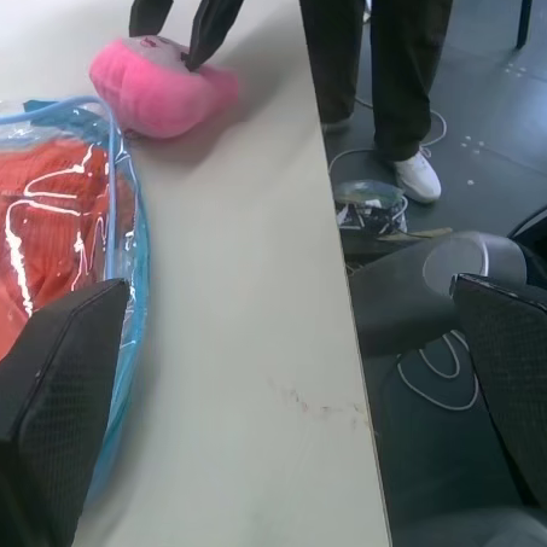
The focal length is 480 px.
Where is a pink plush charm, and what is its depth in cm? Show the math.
Pixel: (158, 99)
Opposite edges: (96, 58), (209, 117)
Span in the image = sqrt((209 - 96)^2 + (117 - 58)^2) = 127 px
Real span ≈ 7.9 cm
Depth = focal length * real span / span in the image = 480 * 7.9 / 127 = 29.9 cm
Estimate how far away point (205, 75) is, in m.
0.313
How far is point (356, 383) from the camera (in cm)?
24.0
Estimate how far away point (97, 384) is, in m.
0.078
